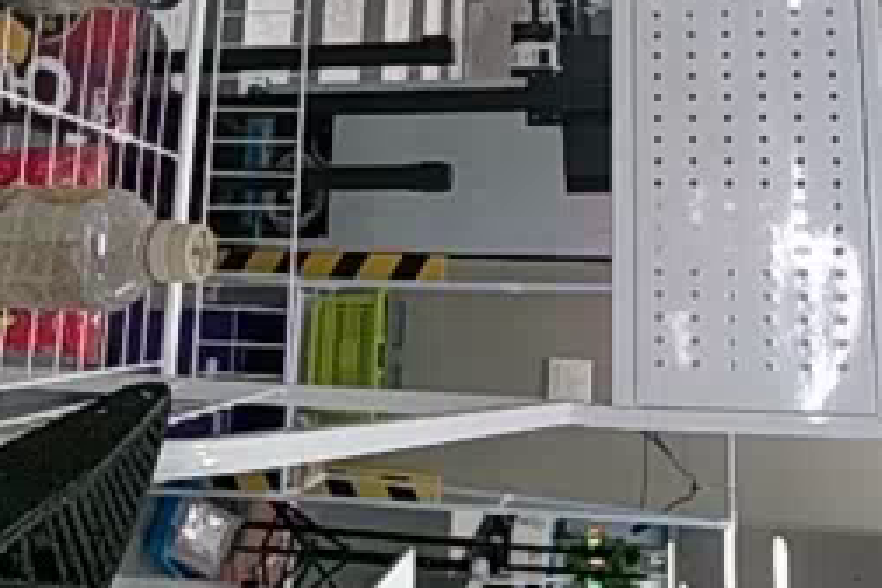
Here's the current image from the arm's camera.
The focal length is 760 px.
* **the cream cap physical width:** 3 cm
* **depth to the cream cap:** 37 cm
